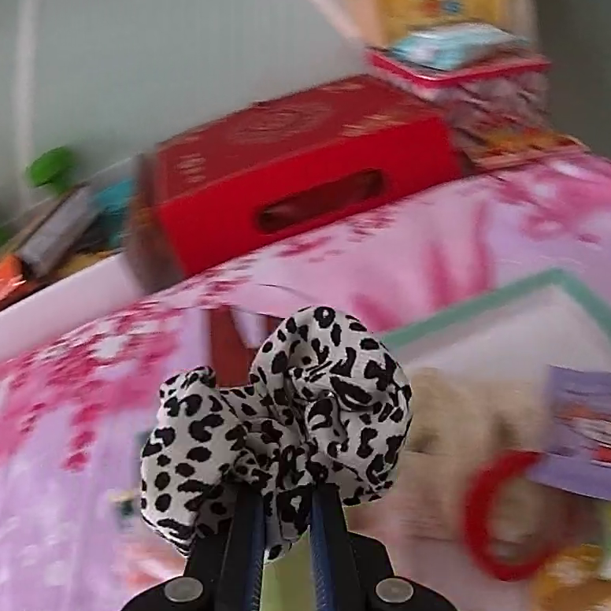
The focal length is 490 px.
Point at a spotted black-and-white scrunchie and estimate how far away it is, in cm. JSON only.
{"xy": [322, 412], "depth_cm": 11.6}
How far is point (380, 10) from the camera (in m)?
0.492
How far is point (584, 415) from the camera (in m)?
0.186
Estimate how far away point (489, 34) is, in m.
0.456
